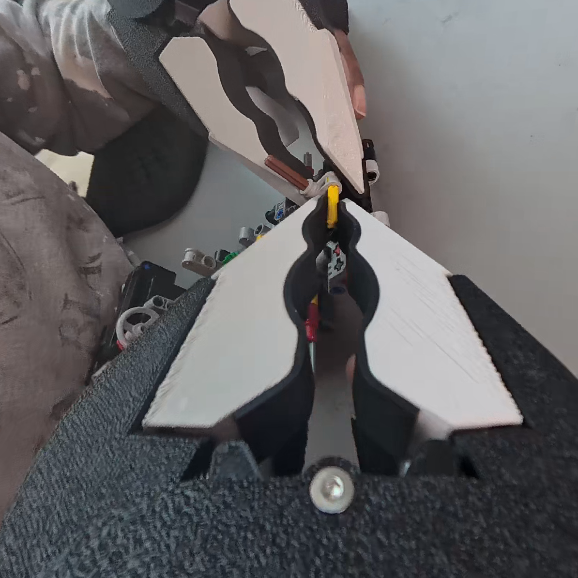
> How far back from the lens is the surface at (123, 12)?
From the viewpoint of this photo, the surface at (123, 12) is 0.163 m away.
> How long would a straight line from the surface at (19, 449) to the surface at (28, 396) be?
A straight line from the surface at (19, 449) to the surface at (28, 396) would be 0.027 m long.
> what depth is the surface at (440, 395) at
The surface at (440, 395) appears at a camera distance of 0.068 m.
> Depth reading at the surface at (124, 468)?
Measured from the camera, the surface at (124, 468) is 0.065 m away.
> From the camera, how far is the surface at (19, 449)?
The depth of the surface at (19, 449) is 0.241 m.
